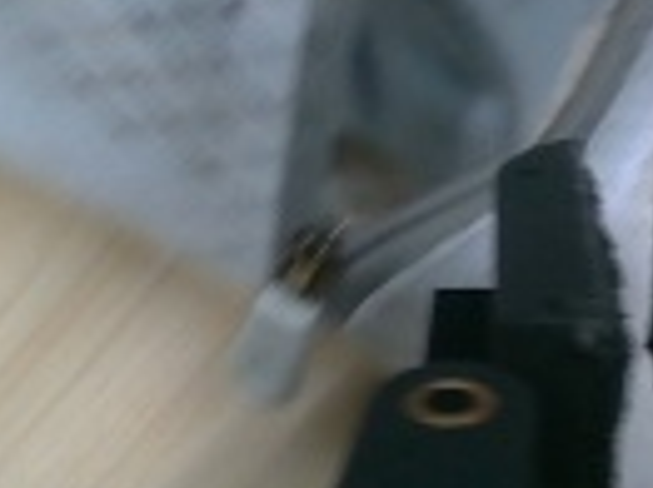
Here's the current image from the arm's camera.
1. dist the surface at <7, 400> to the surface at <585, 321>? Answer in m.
0.121
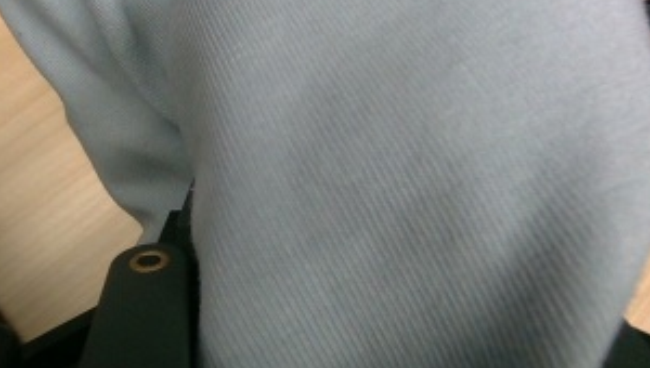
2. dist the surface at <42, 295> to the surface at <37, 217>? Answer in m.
0.039
